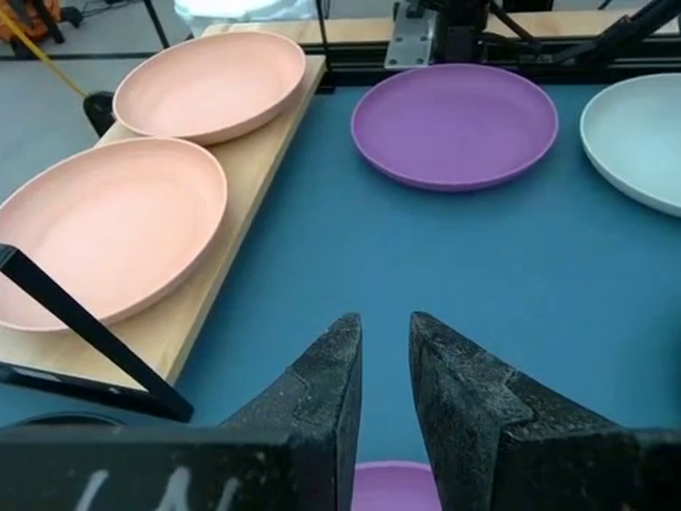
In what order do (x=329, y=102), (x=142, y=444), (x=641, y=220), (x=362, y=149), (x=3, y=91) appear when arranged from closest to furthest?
(x=142, y=444) < (x=641, y=220) < (x=362, y=149) < (x=329, y=102) < (x=3, y=91)

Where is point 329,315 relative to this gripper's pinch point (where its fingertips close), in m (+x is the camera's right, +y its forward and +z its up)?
(-0.020, 0.244, -0.026)

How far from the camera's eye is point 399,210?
0.41 metres

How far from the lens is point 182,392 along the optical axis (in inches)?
12.91

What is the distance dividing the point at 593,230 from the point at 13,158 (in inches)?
103.01

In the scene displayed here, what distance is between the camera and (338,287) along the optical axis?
36.9cm

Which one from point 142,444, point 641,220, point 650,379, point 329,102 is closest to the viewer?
point 142,444

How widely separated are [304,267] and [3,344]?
220mm

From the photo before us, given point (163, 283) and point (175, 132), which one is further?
point (175, 132)

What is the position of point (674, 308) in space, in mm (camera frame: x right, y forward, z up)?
(235, 318, -37)

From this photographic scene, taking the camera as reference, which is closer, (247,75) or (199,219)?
(199,219)

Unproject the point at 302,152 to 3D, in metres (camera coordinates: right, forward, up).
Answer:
(-0.040, 0.485, 0.108)

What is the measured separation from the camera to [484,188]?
417 millimetres

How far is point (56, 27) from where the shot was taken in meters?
3.17

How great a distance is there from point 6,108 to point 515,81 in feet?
9.81

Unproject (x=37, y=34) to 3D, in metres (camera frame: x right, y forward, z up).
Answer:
(-2.059, 3.128, 1.499)

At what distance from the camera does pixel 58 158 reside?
2.18m

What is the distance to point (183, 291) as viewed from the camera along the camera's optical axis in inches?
12.87

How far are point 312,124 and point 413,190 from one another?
0.517ft

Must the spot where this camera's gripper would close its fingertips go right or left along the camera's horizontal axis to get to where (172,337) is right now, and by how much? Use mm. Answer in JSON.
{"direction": "left", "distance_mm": 123}

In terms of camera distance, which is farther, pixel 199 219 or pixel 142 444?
pixel 199 219

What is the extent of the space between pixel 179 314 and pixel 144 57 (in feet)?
9.79

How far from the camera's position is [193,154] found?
1.290ft

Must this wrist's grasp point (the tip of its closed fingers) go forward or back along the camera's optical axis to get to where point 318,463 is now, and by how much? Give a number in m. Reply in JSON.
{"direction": "back", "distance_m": 0.062}

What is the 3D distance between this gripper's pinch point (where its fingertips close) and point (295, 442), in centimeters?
7.5

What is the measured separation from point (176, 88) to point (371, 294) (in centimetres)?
32.4

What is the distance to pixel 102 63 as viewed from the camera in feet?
9.27
